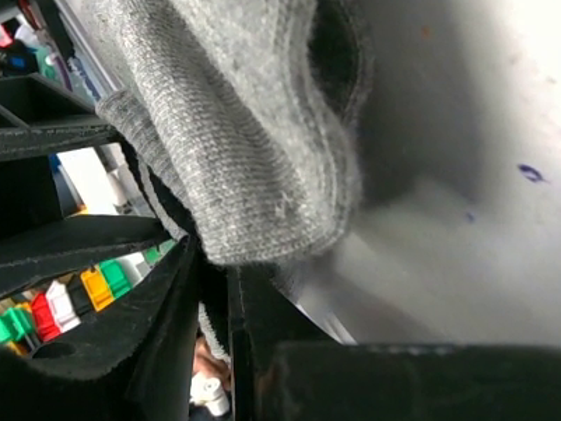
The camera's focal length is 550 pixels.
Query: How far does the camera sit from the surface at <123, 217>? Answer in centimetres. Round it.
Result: The surface at <123, 217> sits about 18 cm away.
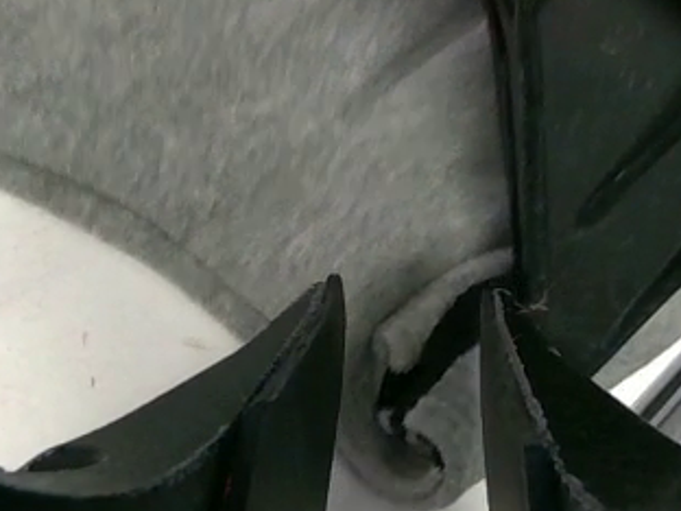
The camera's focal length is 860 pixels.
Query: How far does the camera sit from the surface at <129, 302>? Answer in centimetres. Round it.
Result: The surface at <129, 302> sits about 17 cm away.
